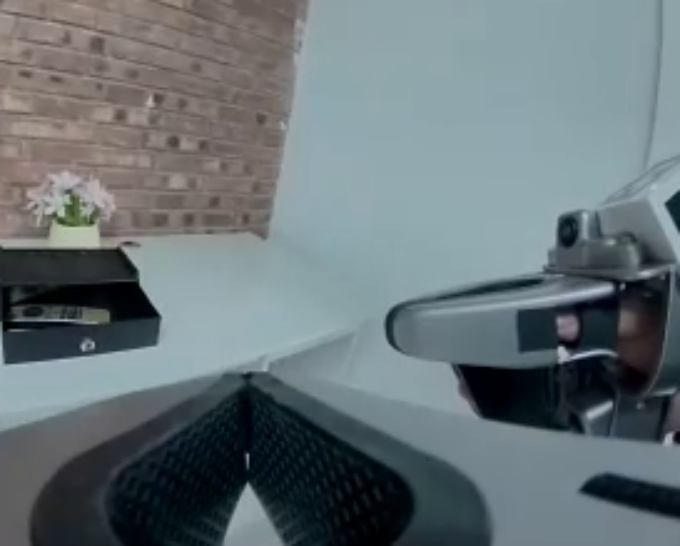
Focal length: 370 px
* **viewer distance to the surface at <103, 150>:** 81.5 centimeters
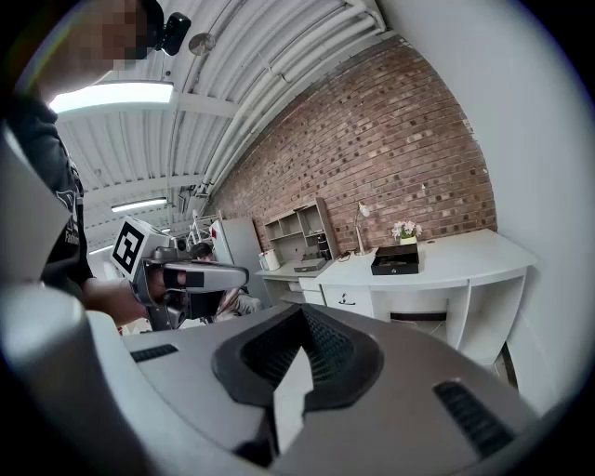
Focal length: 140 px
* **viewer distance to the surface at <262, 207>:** 203.1 centimeters
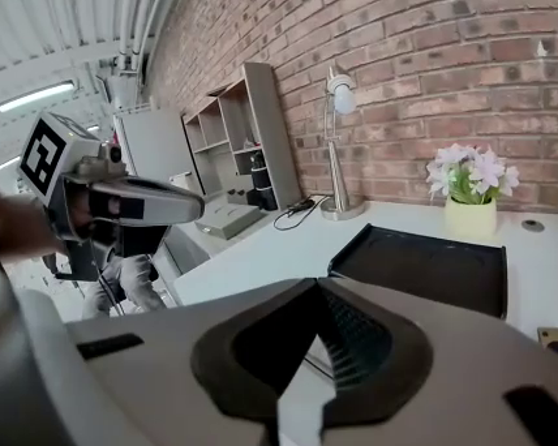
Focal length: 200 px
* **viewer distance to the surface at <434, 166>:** 37.1 centimeters
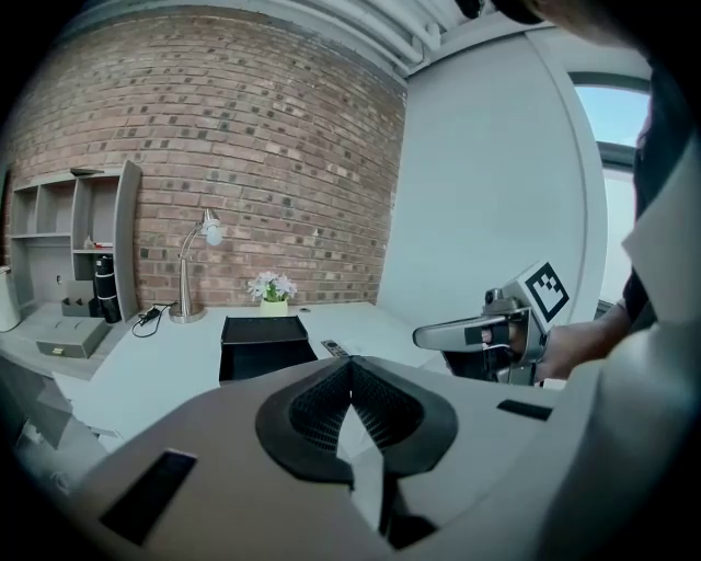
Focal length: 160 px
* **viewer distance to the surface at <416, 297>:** 94.5 centimeters
